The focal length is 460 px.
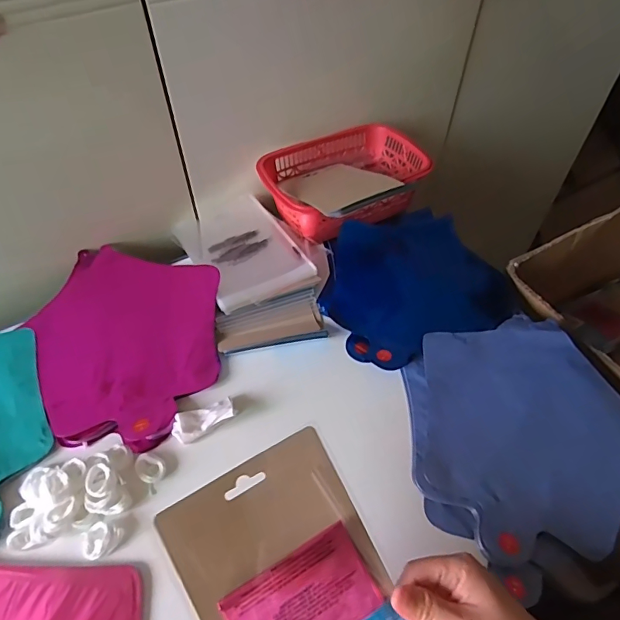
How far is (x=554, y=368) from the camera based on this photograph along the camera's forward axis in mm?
496

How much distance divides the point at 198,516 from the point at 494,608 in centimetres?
19.4

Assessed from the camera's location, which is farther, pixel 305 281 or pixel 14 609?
pixel 305 281

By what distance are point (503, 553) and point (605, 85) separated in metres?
1.063

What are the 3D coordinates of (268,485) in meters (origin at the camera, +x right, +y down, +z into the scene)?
(-0.027, 0.114, 0.297)

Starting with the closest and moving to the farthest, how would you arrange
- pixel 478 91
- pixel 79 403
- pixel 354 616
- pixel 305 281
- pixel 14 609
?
1. pixel 354 616
2. pixel 14 609
3. pixel 79 403
4. pixel 305 281
5. pixel 478 91

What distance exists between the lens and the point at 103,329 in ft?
1.653

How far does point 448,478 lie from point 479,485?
2.7 cm

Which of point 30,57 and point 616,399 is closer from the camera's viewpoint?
point 616,399

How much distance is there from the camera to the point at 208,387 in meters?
0.479

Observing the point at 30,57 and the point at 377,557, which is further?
the point at 30,57

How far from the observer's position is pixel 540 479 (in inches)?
16.45

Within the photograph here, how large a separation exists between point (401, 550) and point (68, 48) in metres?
0.719

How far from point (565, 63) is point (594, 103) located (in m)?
0.112

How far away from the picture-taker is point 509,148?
1234 millimetres

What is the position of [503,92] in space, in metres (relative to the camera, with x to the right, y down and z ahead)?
(0.490, -0.551, 1.151)

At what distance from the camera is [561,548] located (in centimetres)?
38.9

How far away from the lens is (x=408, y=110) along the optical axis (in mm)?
761

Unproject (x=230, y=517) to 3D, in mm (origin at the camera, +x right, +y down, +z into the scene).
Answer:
(-50, 131, 287)

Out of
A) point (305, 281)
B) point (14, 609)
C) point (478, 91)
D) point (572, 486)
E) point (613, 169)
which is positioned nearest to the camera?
point (14, 609)

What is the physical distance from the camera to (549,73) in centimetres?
106.7

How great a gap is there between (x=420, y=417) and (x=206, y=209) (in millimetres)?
447

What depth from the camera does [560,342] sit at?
521 mm
